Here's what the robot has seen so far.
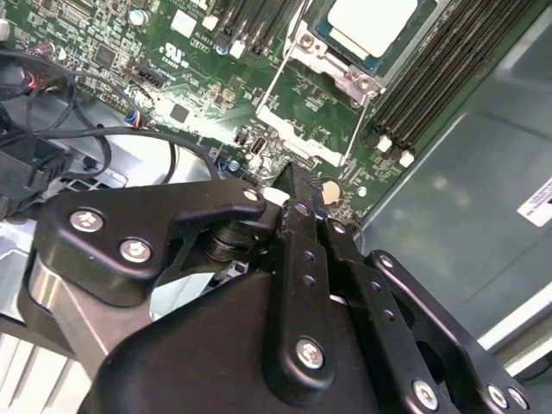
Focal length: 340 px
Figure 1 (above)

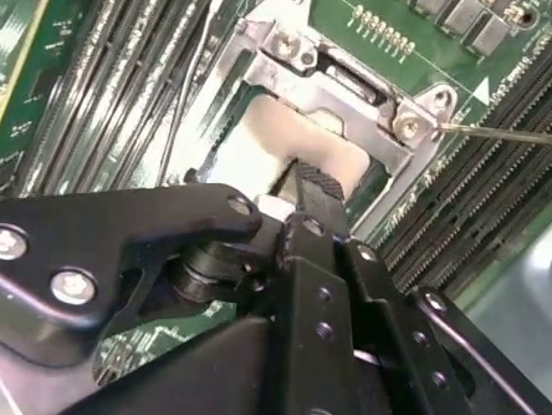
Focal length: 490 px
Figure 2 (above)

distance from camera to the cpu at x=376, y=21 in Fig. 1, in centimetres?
Roughly 20.9 cm from the viewpoint.
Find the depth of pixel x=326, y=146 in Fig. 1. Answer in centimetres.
Maybe 25.4 cm.
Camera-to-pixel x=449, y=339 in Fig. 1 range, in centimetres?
That's 9.9 cm.
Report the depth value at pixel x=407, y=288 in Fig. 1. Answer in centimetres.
Approximately 11.2 cm.
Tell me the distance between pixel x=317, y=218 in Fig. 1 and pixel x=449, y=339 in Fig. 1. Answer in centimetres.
The distance is about 6.3 cm.
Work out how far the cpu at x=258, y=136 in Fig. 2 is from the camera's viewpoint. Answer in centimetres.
15.7 cm or so.
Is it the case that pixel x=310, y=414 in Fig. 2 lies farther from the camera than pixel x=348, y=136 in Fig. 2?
No
